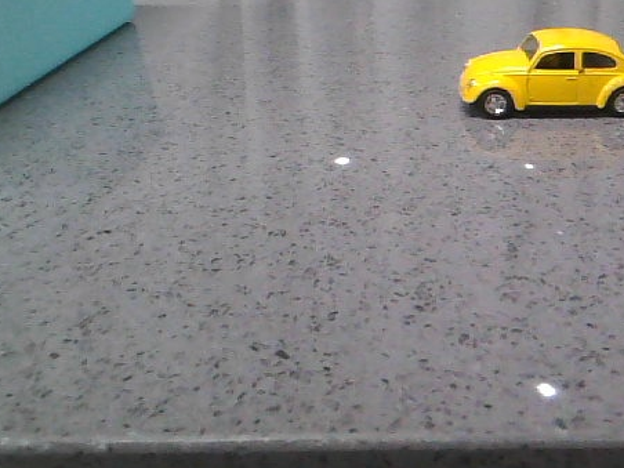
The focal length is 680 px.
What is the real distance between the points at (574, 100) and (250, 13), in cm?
51.0
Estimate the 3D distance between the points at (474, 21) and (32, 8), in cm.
49.4
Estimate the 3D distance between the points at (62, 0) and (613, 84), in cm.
34.0
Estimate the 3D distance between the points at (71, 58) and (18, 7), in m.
0.07
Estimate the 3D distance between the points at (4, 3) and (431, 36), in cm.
56.1
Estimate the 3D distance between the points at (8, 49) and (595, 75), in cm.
31.7
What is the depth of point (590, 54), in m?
0.35
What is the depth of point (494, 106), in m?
0.36
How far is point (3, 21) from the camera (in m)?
0.37
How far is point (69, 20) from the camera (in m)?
0.44
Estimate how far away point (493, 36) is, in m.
0.78
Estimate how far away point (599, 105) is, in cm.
35.6
